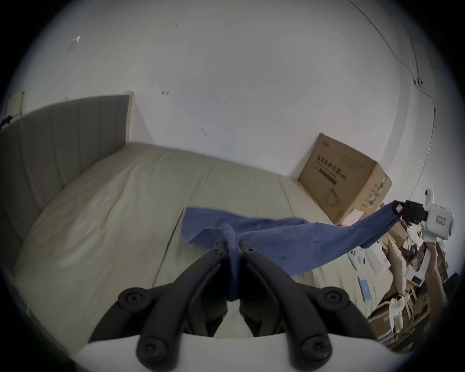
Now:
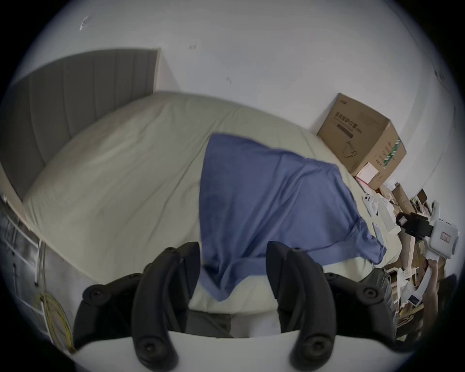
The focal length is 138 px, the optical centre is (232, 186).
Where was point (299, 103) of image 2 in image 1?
[279, 150]
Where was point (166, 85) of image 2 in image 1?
[139, 136]
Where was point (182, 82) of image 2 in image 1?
[154, 133]
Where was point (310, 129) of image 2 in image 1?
[291, 175]
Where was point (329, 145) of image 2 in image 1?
[311, 192]
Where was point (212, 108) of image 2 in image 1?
[182, 174]
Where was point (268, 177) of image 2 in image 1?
hidden
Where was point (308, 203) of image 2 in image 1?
hidden
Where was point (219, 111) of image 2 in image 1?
[190, 178]
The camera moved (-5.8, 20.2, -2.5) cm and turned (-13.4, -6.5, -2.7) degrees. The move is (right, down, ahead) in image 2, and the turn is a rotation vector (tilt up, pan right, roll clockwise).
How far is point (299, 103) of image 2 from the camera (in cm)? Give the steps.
Same point in image 1: (279, 150)
Lens distortion: too large to triangulate
Depth by eye ≈ 94.5 cm
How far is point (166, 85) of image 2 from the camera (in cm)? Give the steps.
Same point in image 1: (139, 136)
Lens distortion: too large to triangulate
Depth by eye ≈ 82.6 cm
